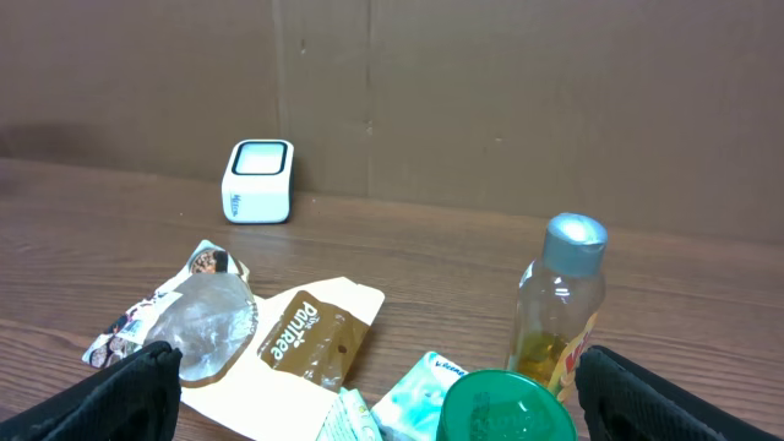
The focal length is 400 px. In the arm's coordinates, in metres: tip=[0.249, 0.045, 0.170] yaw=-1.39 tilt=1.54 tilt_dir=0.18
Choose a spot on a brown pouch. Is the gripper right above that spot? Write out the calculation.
Brown pouch: pixel (308, 347)
Where the gripper would land: below the image
Error right in the image ≈ -0.055 m
Error up in the image ≈ 0.145 m
Image right, in the arm's axes = (cos(yaw), sin(yaw)) = (cos(-1.39), sin(-1.39)) = (0.180, -0.984)
Image up, in the arm's axes = (-sin(yaw), cos(yaw)) = (0.984, 0.180)
Move = error right · image right + error up · image up = -0.055 · (0.180, -0.984) + 0.145 · (0.984, 0.180) = (0.133, 0.080) m
New position = tip + move = (0.249, 0.045) + (0.133, 0.080) = (0.382, 0.125) m
Distance to move = √(0.133² + 0.080²) = 0.155 m
Lined up (within 0.02 m)? 0.155 ≥ 0.02, so no
